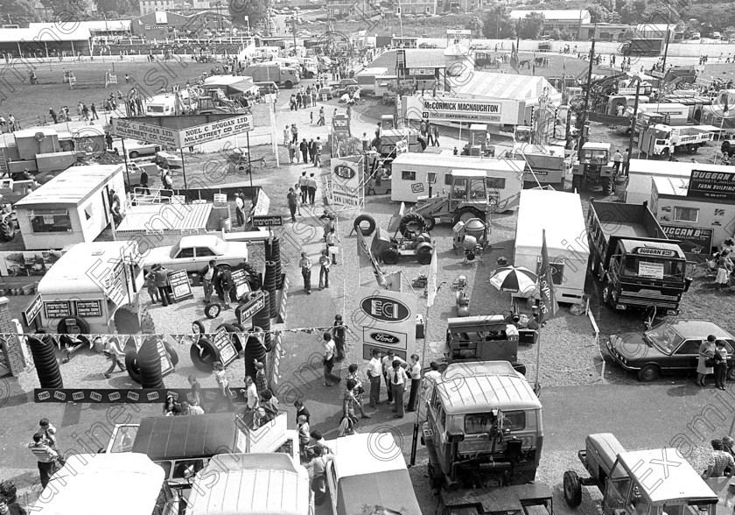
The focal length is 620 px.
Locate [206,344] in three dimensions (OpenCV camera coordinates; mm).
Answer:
(-3725, 2009, 14297)

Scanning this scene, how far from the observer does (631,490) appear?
8.91 meters

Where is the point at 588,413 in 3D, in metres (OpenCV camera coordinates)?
(4.53, 3.20, 12.71)

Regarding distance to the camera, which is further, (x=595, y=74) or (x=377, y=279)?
(x=595, y=74)

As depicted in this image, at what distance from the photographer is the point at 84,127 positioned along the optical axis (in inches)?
1729

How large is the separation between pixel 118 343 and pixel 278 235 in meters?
9.56

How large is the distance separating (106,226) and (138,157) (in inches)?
476

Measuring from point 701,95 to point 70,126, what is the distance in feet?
158

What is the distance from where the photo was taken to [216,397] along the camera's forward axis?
1320 cm

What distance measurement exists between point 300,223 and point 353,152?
9.19m

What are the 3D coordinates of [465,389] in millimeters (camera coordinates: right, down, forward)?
(1593, 2150, 10117)

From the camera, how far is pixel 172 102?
45.5 metres

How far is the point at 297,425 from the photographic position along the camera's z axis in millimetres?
11734

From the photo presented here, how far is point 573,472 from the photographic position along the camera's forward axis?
33.9ft

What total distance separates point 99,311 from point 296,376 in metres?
5.61

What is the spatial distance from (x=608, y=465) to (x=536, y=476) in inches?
67.2

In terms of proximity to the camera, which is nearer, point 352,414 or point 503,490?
point 503,490

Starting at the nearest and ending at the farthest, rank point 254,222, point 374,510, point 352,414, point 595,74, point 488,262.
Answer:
point 374,510, point 352,414, point 254,222, point 488,262, point 595,74

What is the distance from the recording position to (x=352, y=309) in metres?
17.5

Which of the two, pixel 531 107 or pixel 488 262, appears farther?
pixel 531 107

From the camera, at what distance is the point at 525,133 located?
36.7 meters

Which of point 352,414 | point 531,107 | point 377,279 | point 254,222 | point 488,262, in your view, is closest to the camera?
point 352,414

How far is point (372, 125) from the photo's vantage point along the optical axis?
4491 cm
